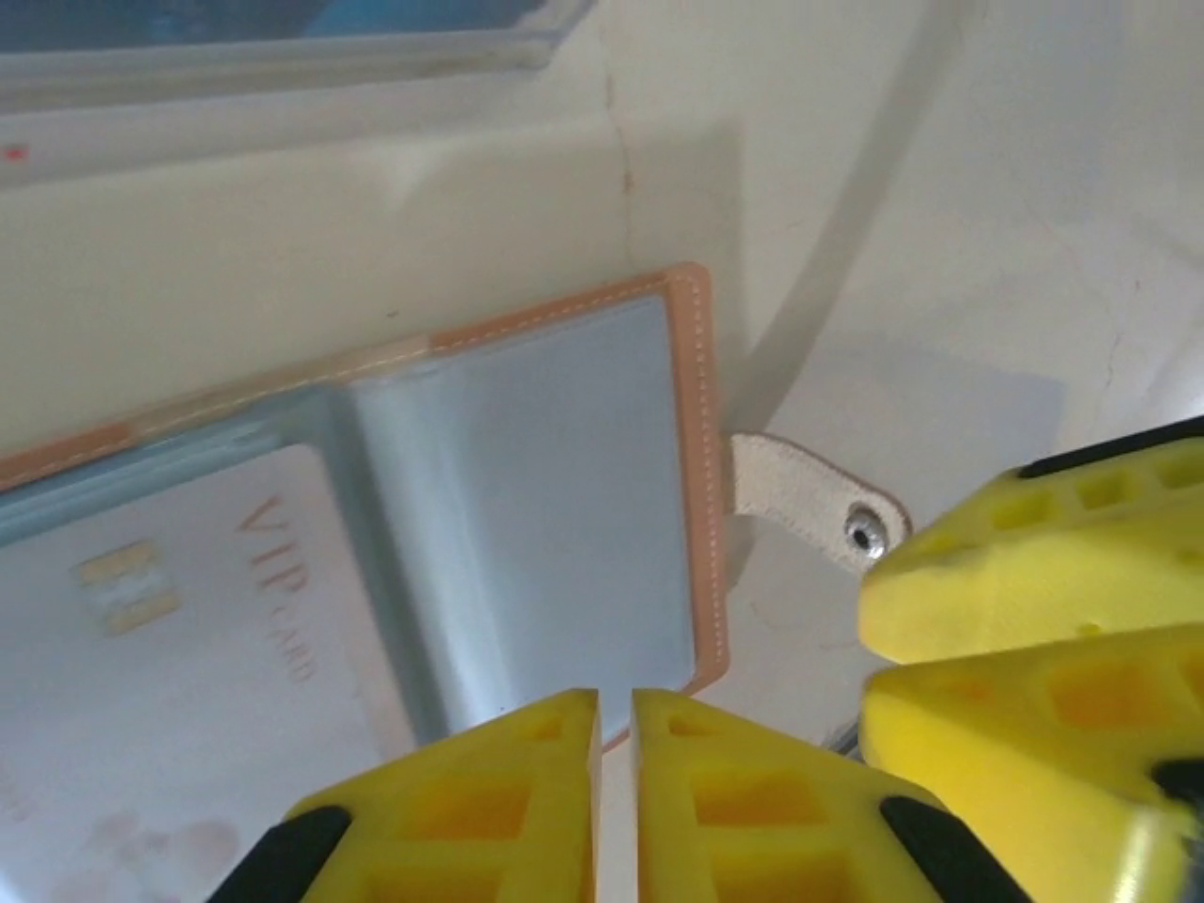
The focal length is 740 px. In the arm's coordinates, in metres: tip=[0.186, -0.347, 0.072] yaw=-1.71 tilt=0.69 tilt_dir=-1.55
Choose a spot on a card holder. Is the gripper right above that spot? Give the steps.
Card holder: pixel (523, 461)
Going straight down, the gripper lands at: (451, 589)
Gap right in the picture ≈ 0.015 m
Gap up in the picture ≈ 0.019 m
Picture right, in the arm's axes = (cos(yaw), sin(yaw)) = (cos(-1.71), sin(-1.71)) = (-0.139, -0.990)
Picture up, in the arm's axes = (-sin(yaw), cos(yaw)) = (0.990, -0.139)
Move = gap right * picture right + gap up * picture up = 0.015 * (-0.139, -0.990) + 0.019 * (0.990, -0.139) = (0.017, -0.017) m
New position = tip + move = (0.186, -0.347) + (0.017, -0.017) = (0.203, -0.364) m
Distance to move = sqrt(0.017^2 + (-0.017)^2) = 0.024 m
Lined up (within 0.02 m)? 0.024 >= 0.02, so no
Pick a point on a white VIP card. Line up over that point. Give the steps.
White VIP card: pixel (198, 678)
Going straight down, the gripper lands at: (451, 589)
Gap right in the picture ≈ -0.041 m
Gap up in the picture ≈ 0.001 m
Picture right, in the arm's axes = (cos(yaw), sin(yaw)) = (cos(-1.71), sin(-1.71)) = (-0.139, -0.990)
Picture up, in the arm's axes = (-sin(yaw), cos(yaw)) = (0.990, -0.139)
Move = gap right * picture right + gap up * picture up = -0.041 * (-0.139, -0.990) + 0.001 * (0.990, -0.139) = (0.007, 0.040) m
New position = tip + move = (0.186, -0.347) + (0.007, 0.040) = (0.193, -0.307) m
Distance to move = sqrt(0.007^2 + 0.040^2) = 0.041 m
Lined up already (within 0.02 m)? 0.041 >= 0.02, so no
